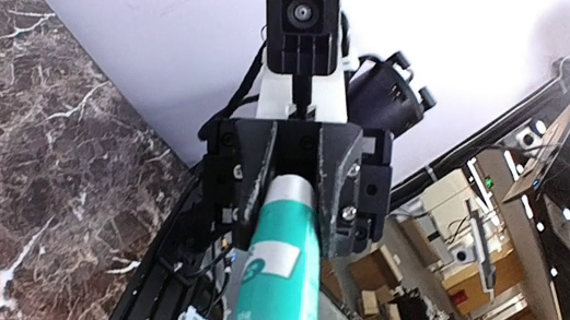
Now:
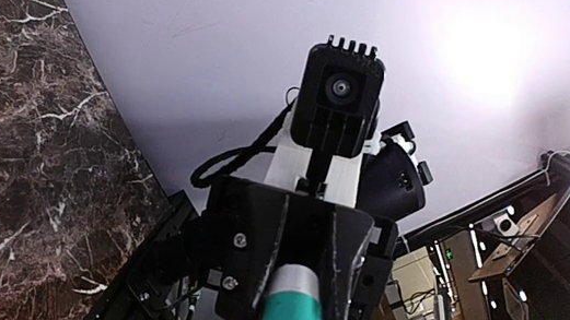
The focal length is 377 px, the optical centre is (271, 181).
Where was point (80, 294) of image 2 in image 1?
[114, 274]
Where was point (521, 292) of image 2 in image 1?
[565, 210]
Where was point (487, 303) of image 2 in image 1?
[533, 226]
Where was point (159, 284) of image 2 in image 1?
[191, 253]
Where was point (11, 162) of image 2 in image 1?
[27, 165]
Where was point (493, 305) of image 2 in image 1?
[540, 227]
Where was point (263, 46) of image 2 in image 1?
[250, 4]
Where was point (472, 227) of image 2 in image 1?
[494, 146]
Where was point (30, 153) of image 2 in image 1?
[43, 153]
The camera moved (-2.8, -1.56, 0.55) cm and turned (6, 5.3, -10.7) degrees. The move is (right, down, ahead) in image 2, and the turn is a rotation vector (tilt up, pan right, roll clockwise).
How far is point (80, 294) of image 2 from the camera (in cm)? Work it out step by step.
In image 1: (114, 274)
Lens distortion: too large to triangulate
Depth ~ 36.6 cm
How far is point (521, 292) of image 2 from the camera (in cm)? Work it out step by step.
In image 1: (565, 210)
Lens distortion: too large to triangulate
Depth ~ 422.1 cm
